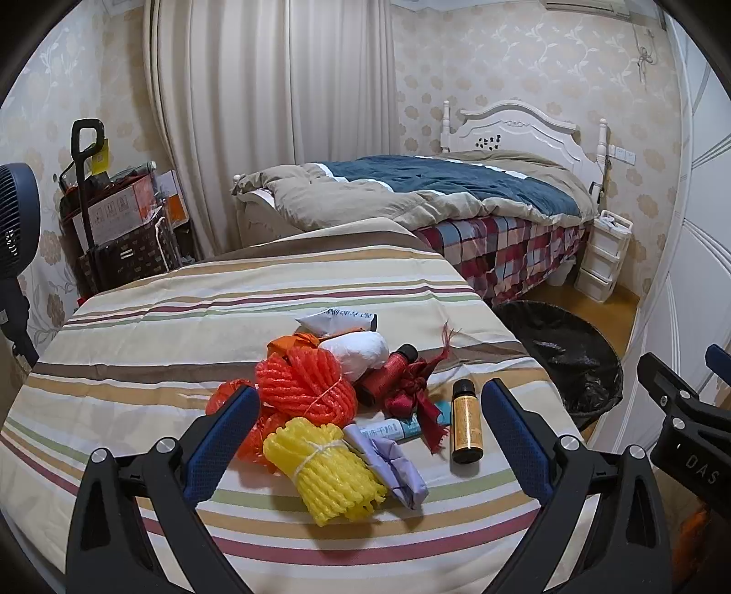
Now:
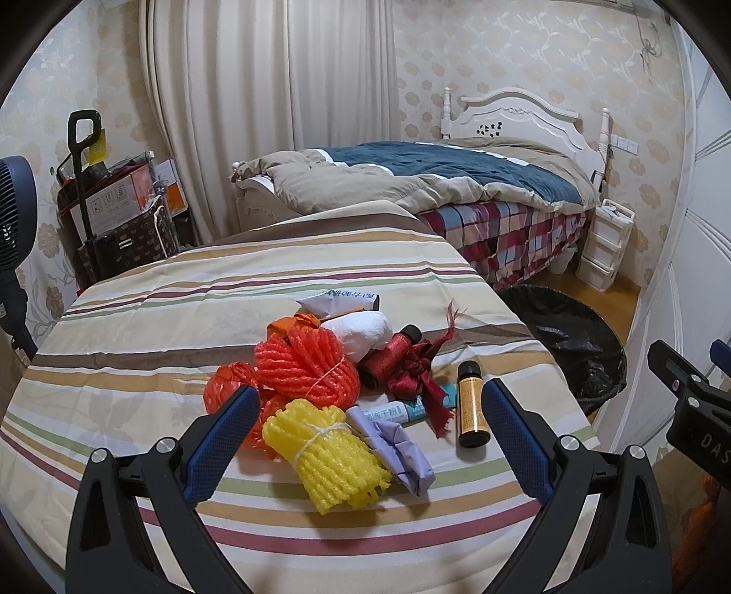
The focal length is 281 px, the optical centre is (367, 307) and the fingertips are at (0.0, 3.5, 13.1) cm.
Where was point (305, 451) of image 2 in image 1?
[304, 467]
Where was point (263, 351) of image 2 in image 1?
[264, 369]
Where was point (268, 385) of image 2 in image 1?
[268, 402]
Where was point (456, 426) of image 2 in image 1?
[450, 442]
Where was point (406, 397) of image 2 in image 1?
[402, 415]
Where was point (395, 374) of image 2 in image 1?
[391, 393]
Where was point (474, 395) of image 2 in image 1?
[468, 413]
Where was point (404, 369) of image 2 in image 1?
[400, 388]
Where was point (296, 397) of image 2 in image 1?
[295, 415]
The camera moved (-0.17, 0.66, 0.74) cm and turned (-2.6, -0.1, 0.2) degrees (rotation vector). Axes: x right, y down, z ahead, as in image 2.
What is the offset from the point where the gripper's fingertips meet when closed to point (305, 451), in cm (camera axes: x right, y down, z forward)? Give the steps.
Match in image 1: (304, 467)
Lens distortion: too large to triangulate
Depth ~ 13.5 cm
Right of the camera ~ -3.4 cm
Down from the camera ~ 7.8 cm
From the fingertips = (right, down, depth) - fingertips = (-3.4, 7.8, 13.5) - (0.0, 3.5, 13.1) = (-3.4, 4.3, 0.4) cm
If I closed now, would that point be between the fingertips? no
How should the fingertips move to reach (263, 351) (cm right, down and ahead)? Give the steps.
Match in image 1: (264, 369)
Lens distortion: small
Without the rotation = (264, 369) rotated by (2.6, 0.1, -0.2) degrees = (266, 356)
Parallax in y = 356 - 351 = 5 px, too small to triangulate
Depth ~ 19.4 cm
Right of the camera ~ -7.6 cm
Down from the camera ~ 3.2 cm
From the fingertips = (right, down, depth) - fingertips = (-7.6, 3.2, 19.4) - (0.0, 3.5, 13.1) = (-7.6, -0.3, 6.3) cm
If I closed now, would that point be between the fingertips? no
